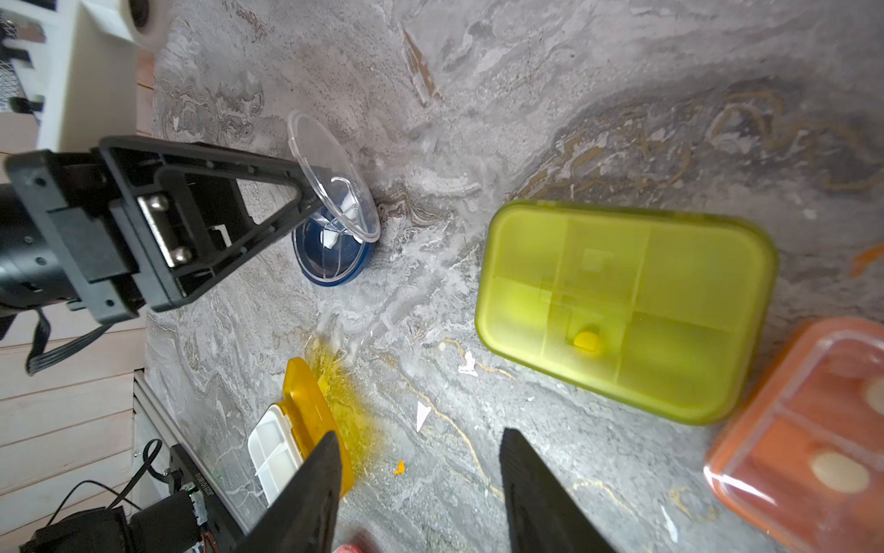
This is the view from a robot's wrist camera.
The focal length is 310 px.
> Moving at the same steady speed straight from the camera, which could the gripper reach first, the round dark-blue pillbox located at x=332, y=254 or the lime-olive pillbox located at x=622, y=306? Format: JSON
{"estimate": "the lime-olive pillbox"}
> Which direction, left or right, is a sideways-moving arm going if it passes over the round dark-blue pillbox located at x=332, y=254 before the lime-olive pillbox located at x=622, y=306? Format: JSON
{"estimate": "right"}
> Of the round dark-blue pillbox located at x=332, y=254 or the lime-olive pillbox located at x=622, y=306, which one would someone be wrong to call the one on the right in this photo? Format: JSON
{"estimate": "the round dark-blue pillbox"}
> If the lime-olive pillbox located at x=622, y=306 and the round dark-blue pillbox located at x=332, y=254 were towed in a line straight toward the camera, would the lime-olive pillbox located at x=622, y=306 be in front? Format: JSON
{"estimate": "yes"}
